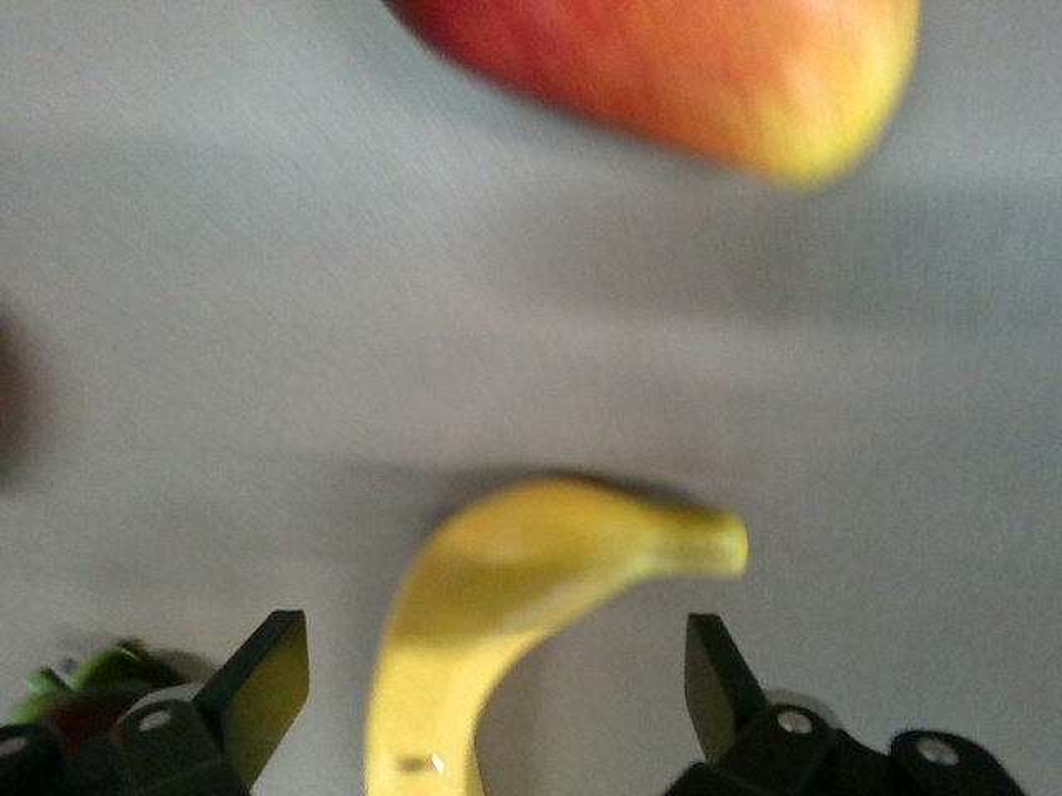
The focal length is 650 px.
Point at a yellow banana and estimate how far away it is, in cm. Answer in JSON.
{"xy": [536, 554], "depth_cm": 16.4}
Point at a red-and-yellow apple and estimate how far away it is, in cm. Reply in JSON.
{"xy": [784, 90], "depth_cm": 11.3}
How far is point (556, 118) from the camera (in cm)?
15.9
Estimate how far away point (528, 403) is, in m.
0.18
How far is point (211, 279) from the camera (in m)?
0.18
